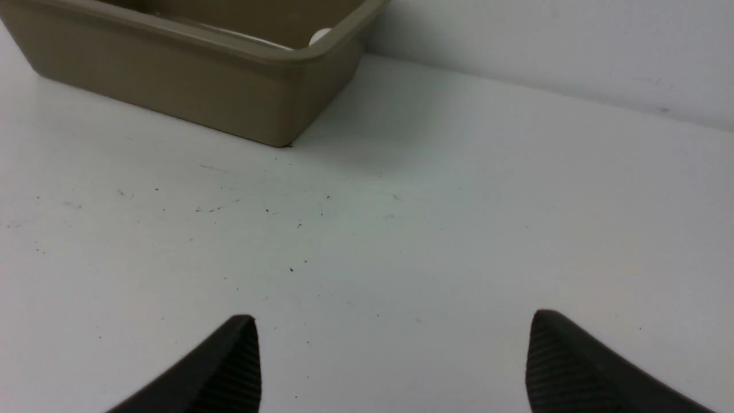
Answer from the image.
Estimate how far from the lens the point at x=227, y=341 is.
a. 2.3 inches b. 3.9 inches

b. 3.9 inches

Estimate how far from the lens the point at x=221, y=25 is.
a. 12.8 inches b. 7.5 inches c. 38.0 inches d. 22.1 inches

d. 22.1 inches

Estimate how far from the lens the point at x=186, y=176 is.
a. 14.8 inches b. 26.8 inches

a. 14.8 inches

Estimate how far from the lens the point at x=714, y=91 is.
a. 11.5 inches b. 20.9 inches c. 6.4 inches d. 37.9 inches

b. 20.9 inches

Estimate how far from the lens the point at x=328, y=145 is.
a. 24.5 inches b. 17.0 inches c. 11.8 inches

b. 17.0 inches

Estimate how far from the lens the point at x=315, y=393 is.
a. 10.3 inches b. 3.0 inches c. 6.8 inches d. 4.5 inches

a. 10.3 inches

